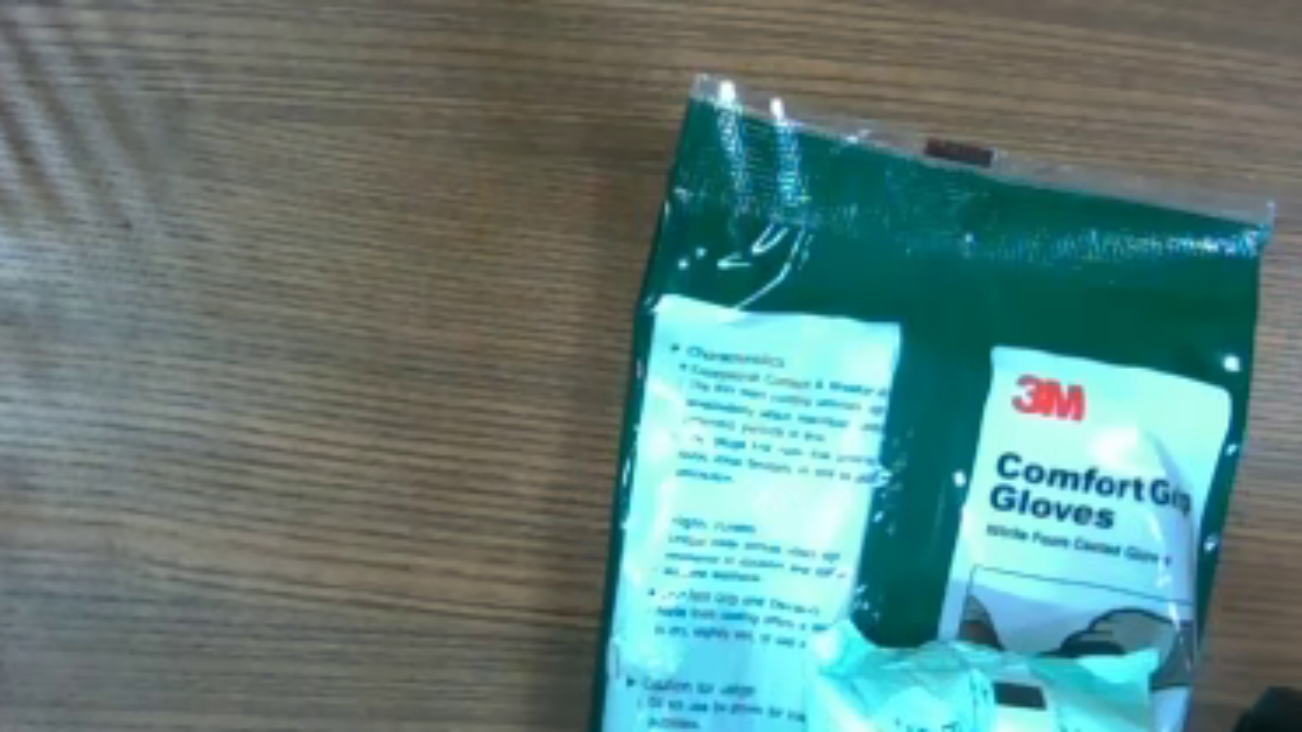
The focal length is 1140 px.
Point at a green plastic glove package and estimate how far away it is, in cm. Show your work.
Position in the image: (950, 327)
Endpoints: (613, 528), (1207, 603)
Size in the image = √((1207 - 613)² + (603 - 528)²) = 599 px
Physical size ≈ 13.0 cm
Distance from the camera = focal length × physical size / size in the image = 1140 × 13.0 / 599 = 24.7 cm
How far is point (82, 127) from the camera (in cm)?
23.5
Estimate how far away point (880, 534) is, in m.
0.23
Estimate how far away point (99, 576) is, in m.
0.23
